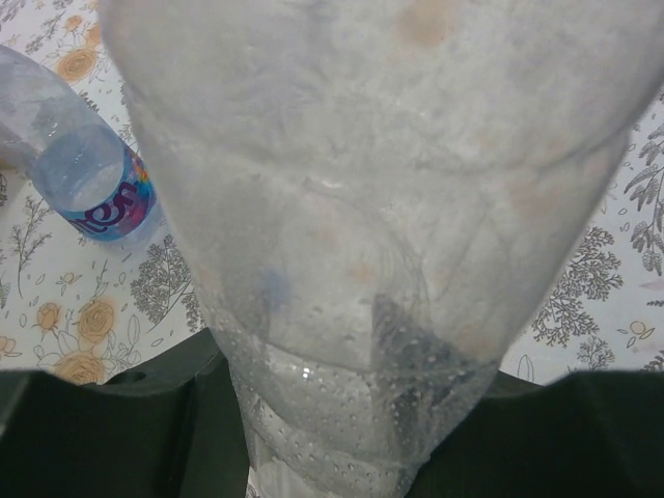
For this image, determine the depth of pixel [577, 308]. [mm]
234 mm.

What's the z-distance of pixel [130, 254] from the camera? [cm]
29.4 cm.

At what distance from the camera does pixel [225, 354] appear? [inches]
3.5 in.

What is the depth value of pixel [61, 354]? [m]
0.275 m.

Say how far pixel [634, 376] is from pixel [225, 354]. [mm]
74 mm.

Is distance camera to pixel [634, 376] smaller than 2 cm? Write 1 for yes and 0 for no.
0

